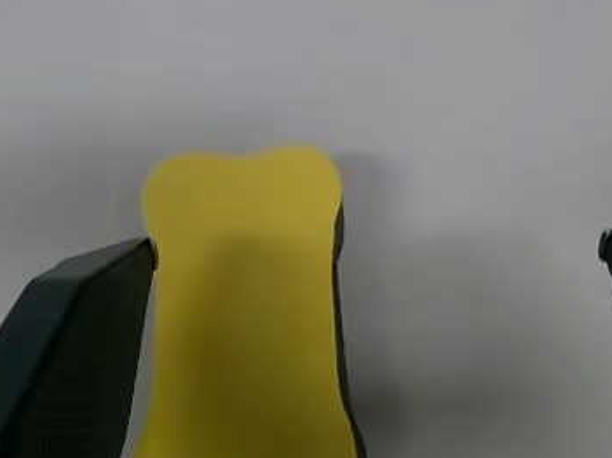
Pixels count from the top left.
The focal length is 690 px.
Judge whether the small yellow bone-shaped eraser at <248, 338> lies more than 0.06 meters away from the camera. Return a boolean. true
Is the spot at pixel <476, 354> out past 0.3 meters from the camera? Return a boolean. false
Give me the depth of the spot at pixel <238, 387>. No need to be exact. 0.11 meters or so.
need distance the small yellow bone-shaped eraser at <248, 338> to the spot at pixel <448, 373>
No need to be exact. About 0.04 meters apart.
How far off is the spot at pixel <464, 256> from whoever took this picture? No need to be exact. Its depth is about 0.13 meters.
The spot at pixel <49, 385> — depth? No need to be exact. About 0.07 meters from the camera.
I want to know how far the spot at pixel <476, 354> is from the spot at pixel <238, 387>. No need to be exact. Just about 0.04 meters.
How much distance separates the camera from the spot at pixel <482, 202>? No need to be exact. 0.13 meters from the camera.
